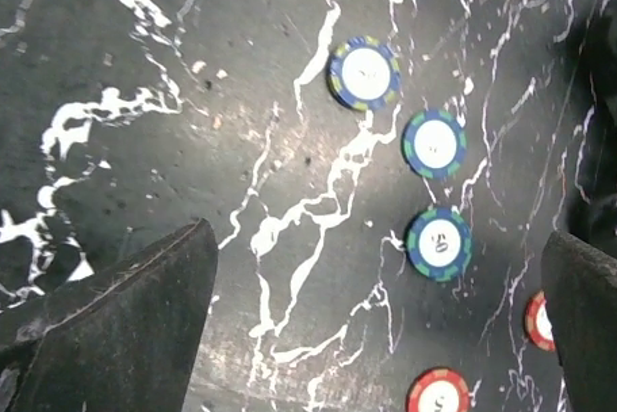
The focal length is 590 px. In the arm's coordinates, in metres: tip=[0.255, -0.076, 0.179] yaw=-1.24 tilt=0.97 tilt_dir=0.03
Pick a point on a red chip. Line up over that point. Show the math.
Red chip: at (439, 403)
Going straight down, the gripper lands at: (250, 214)
Gap right in the image ≈ 0.110 m
Gap up in the image ≈ -0.111 m
Image right, in the arm's axes = (cos(yaw), sin(yaw)) = (cos(-1.24), sin(-1.24)) = (0.325, -0.946)
Image up, in the arm's axes = (-sin(yaw), cos(yaw)) = (0.946, 0.325)
Move = gap right × image right + gap up × image up = 0.110 × (0.325, -0.946) + (-0.111) × (0.946, 0.325) = (-0.069, -0.140) m
Target = tip + move = (0.255, -0.076) + (-0.069, -0.140) = (0.186, -0.216) m
Length of the move = √((-0.069)² + (-0.140)²) = 0.156 m
Lined up already (within 0.02 m)? 0.156 ≥ 0.02, so no
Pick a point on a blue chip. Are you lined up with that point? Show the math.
Blue chip: at (439, 243)
Going straight down, the gripper lands at: (250, 214)
Gap right in the image ≈ 0.105 m
Gap up in the image ≈ -0.017 m
Image right, in the arm's axes = (cos(yaw), sin(yaw)) = (cos(-1.24), sin(-1.24)) = (0.325, -0.946)
Image up, in the arm's axes = (-sin(yaw), cos(yaw)) = (0.946, 0.325)
Move = gap right × image right + gap up × image up = 0.105 × (0.325, -0.946) + (-0.017) × (0.946, 0.325) = (0.018, -0.105) m
Target = tip + move = (0.255, -0.076) + (0.018, -0.105) = (0.273, -0.181) m
Length of the move = √(0.018² + (-0.105)²) = 0.107 m
Lined up (within 0.02 m)? 0.107 ≥ 0.02, so no
